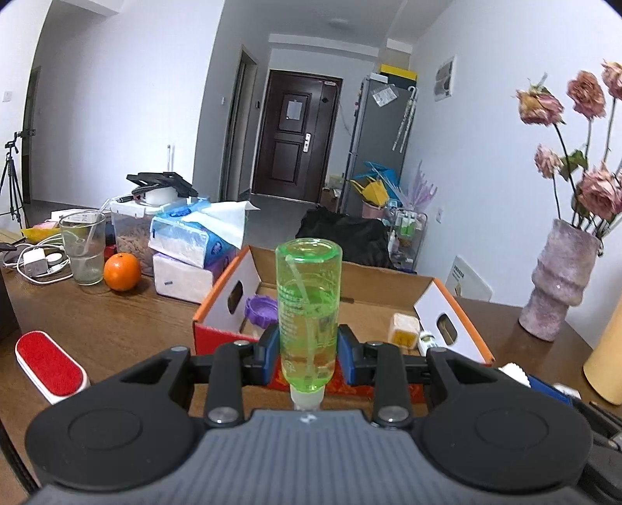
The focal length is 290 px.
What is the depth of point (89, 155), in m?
2.418
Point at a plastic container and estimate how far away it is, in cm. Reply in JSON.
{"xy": [307, 263], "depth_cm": 12.9}
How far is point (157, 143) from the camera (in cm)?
239.7
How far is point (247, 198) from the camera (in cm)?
434.3
